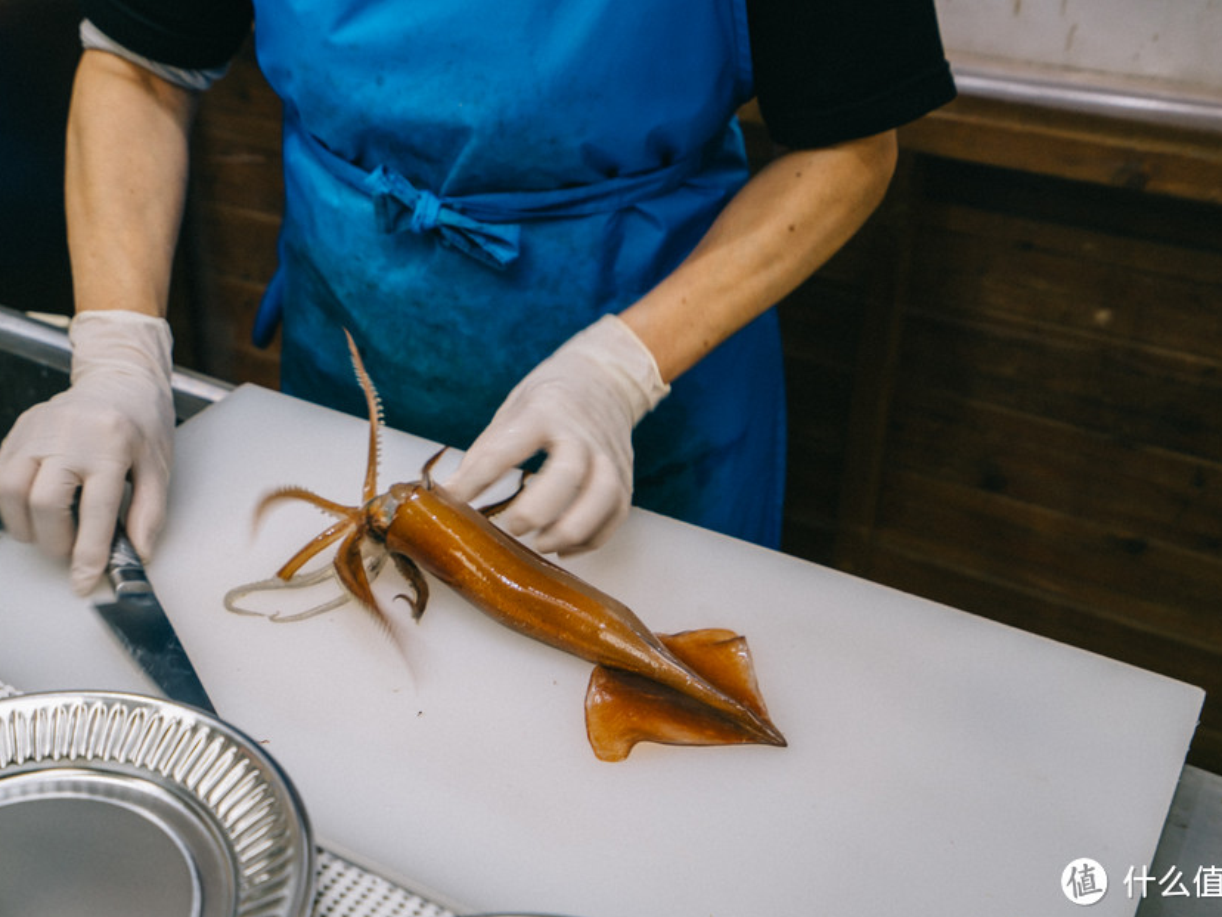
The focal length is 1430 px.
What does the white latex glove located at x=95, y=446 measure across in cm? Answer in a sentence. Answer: To fit around the white latex glove located at x=95, y=446, the fingers should spread 11.1 cm.
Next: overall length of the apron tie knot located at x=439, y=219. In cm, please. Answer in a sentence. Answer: In the real world, the longest dimension of the apron tie knot located at x=439, y=219 is about 13.0 cm.
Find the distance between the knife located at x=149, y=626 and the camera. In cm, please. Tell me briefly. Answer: The knife located at x=149, y=626 sits 90.8 cm from the camera.
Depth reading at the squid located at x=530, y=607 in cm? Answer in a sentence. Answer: The distance between the lens and the squid located at x=530, y=607 is 89.3 cm.
